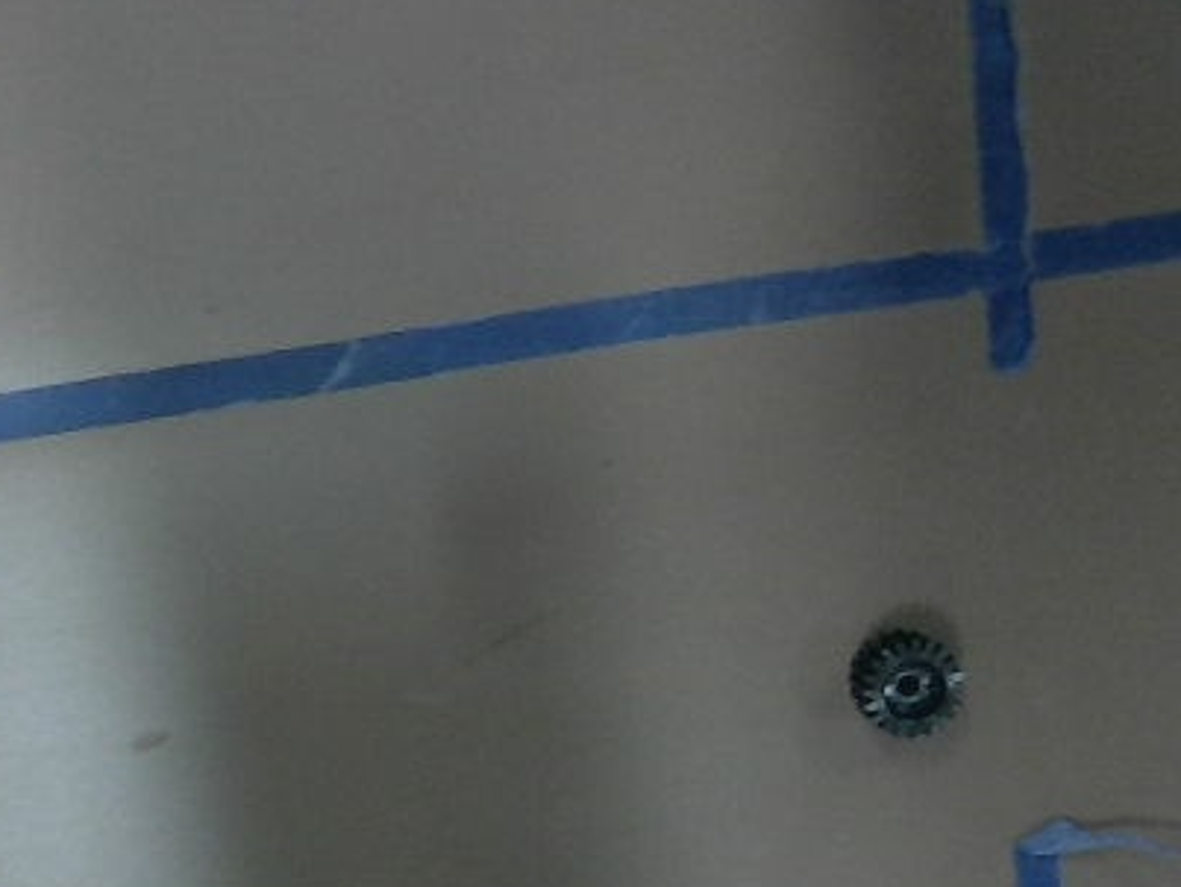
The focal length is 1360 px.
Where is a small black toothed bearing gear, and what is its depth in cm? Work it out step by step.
Position in the image: (906, 674)
Edge pixels: (850, 682), (962, 682)
Size in the image = 962 − 850 = 112 px
Actual size ≈ 2.4 cm
Depth = focal length × actual size / size in the image = 1360 × 2.4 / 112 = 29.1 cm
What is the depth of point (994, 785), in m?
0.299
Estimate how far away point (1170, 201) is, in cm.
27.9
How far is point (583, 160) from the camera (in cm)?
27.6
